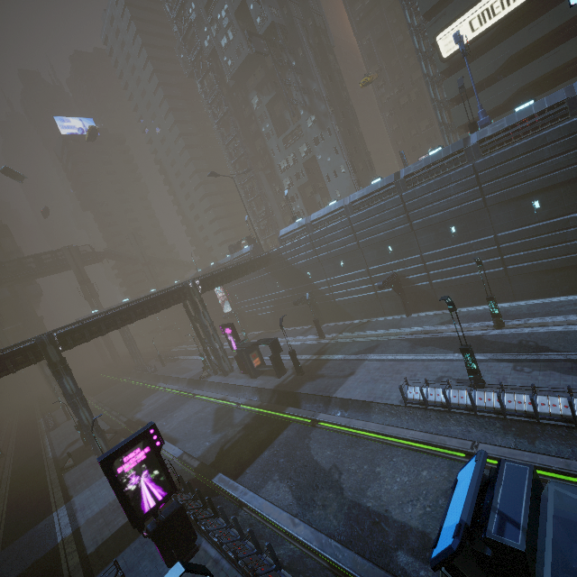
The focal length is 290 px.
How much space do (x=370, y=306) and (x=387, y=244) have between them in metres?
7.76

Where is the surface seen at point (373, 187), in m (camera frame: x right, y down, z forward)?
(8.62, -10.17, 29.19)

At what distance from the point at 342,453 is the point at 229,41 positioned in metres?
59.9

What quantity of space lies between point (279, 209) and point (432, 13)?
3392cm

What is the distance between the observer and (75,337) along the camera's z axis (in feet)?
82.1

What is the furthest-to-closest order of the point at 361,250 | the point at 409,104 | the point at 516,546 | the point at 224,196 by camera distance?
the point at 224,196 > the point at 409,104 > the point at 361,250 > the point at 516,546

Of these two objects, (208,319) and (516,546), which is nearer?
(516,546)

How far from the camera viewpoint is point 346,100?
4756cm

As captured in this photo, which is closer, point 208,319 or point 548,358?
point 548,358

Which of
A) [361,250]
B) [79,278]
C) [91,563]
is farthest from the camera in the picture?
[79,278]

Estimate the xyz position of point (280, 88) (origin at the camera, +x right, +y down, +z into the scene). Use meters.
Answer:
(-1.31, -34.05, 49.19)

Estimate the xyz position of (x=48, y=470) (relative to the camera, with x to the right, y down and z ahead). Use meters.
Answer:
(-23.34, 17.65, 28.03)

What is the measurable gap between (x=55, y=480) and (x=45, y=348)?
12.0 meters

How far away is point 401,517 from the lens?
12.0 m

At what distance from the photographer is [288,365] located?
2995 cm

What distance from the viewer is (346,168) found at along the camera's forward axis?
1754 inches

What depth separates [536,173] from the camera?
805 inches

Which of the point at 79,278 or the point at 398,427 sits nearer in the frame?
the point at 398,427

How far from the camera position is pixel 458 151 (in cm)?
2345

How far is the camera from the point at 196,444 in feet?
79.4

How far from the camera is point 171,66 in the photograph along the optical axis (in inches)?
2763

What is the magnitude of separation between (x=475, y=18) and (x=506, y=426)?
3597cm

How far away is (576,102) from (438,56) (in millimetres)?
17508
